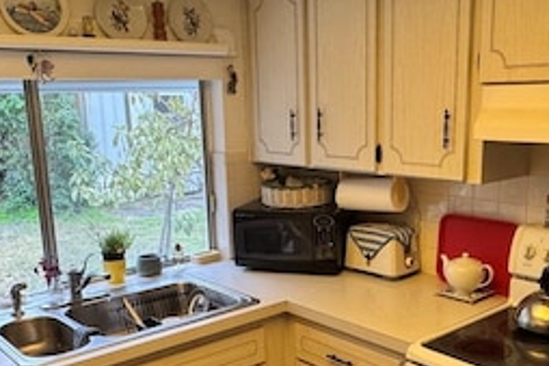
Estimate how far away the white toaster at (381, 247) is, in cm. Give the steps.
Opposite edges: (344, 252), (418, 252)
True span ≈ 29.8 cm
Apparent span = 418 − 344 = 74 px
Focal length ≈ 610 px
Depth = focal length × true span / apparent span = 610 × 29.8 / 74 = 245.6 cm
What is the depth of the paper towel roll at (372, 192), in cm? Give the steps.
Opposite edges: (334, 193), (410, 195)
True span ≈ 30.6 cm
Apparent span = √((410 − 334)² + (195 − 193)²) = 76 px
Depth = focal length × true span / apparent span = 610 × 30.6 / 76 = 245.6 cm
